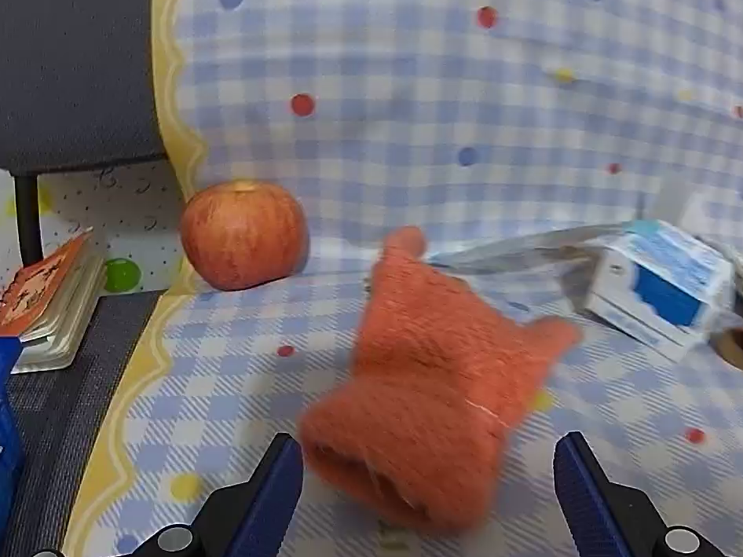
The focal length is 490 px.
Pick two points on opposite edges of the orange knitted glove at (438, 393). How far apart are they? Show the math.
True size ~ 7.2 cm
Endpoints: (353, 348), (513, 433)
Size in the image = sqrt((513 - 353)**2 + (433 - 348)**2) = 181 px
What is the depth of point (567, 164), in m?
0.340
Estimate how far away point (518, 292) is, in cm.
30.6
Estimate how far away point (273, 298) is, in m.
0.280
